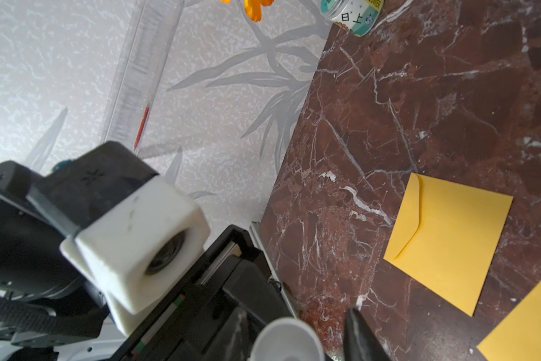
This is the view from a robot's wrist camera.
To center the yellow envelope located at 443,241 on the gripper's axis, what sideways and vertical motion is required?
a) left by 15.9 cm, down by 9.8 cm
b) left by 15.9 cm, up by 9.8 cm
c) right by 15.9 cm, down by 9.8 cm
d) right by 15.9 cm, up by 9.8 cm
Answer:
c
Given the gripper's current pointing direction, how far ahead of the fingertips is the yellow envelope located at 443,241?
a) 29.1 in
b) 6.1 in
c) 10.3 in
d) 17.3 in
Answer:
b
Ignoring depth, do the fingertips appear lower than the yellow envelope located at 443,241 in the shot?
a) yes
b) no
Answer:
a
